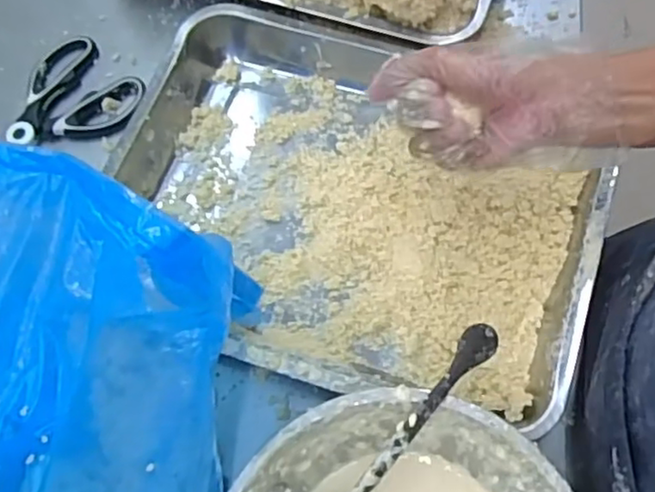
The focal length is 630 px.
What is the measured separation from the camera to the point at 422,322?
484mm

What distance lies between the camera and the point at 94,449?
0.44m

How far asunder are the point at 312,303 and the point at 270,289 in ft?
0.12

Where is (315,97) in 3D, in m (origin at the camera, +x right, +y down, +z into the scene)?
(-0.010, -0.134, 0.572)

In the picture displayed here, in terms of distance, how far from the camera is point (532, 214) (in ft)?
1.62

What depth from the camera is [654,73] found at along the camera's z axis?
367 mm

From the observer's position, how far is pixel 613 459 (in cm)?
34.6

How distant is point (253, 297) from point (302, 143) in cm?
14.9

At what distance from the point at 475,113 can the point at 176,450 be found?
0.31 metres

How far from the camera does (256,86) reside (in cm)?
58.8

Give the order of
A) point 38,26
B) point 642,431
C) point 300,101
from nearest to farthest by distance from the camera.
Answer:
point 642,431
point 300,101
point 38,26

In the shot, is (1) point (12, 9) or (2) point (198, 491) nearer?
(2) point (198, 491)

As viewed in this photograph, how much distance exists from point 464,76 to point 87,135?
360 millimetres

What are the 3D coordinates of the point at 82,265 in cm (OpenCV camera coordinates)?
(-14.6, 1.2, 39.3)

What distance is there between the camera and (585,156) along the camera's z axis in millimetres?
401

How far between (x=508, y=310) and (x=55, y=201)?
32.3 cm

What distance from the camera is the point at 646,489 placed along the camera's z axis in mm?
324

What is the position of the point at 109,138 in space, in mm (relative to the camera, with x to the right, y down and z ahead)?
(-195, -97, 586)

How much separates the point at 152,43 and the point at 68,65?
80mm

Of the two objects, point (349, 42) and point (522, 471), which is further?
point (349, 42)

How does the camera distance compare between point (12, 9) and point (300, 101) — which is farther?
point (12, 9)

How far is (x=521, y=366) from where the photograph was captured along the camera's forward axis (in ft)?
1.52

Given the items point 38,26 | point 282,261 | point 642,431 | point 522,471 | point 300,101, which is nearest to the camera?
point 642,431
